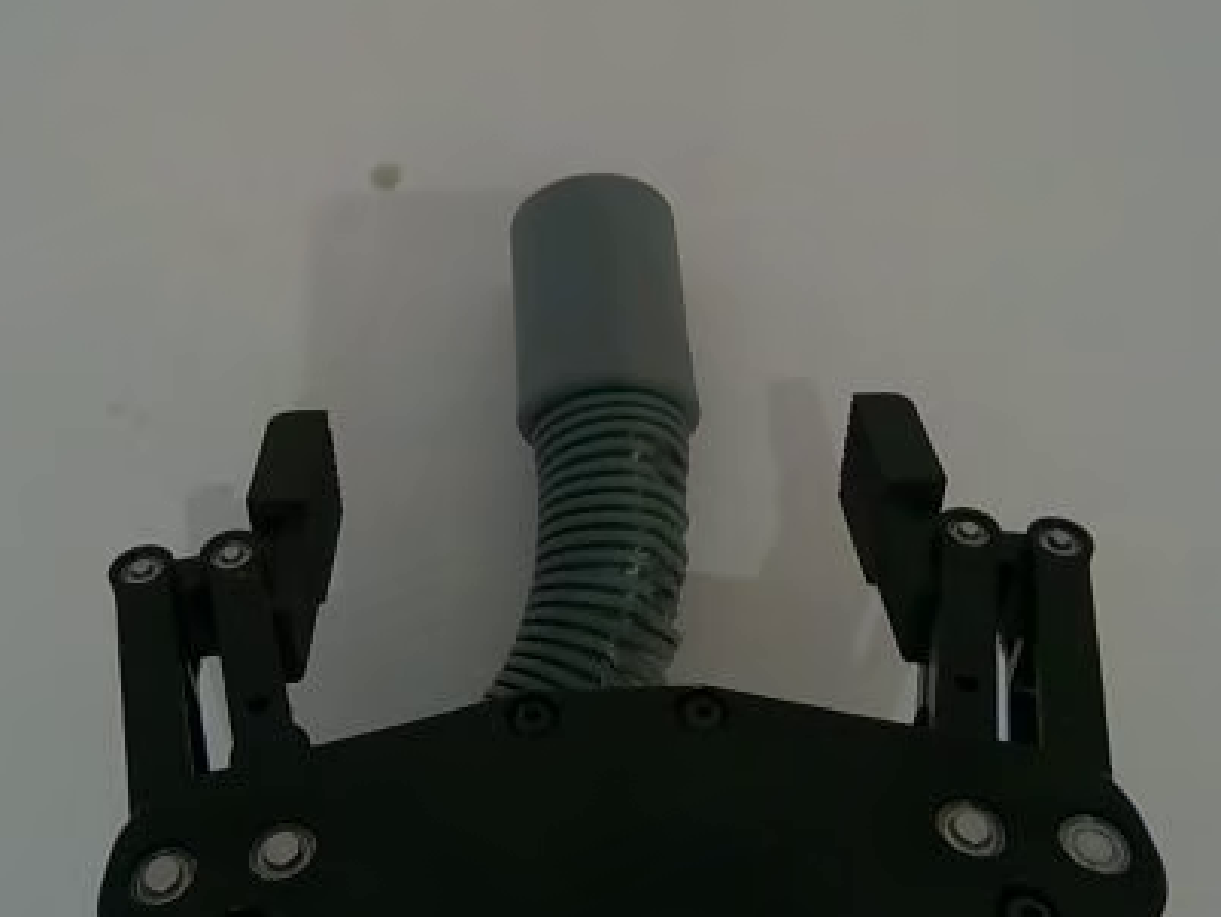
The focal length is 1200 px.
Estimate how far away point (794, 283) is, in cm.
22.5
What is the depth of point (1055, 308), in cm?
22.0
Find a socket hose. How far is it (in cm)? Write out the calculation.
Pixel: (596, 271)
Endpoints: (527, 434), (688, 440)
Span in the image = √((688 − 527)² + (440 − 434)²) = 161 px
True span ≈ 2.3 cm
Depth = focal length × true span / span in the image = 1200 × 2.3 / 161 = 17.1 cm
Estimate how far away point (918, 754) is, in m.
0.114
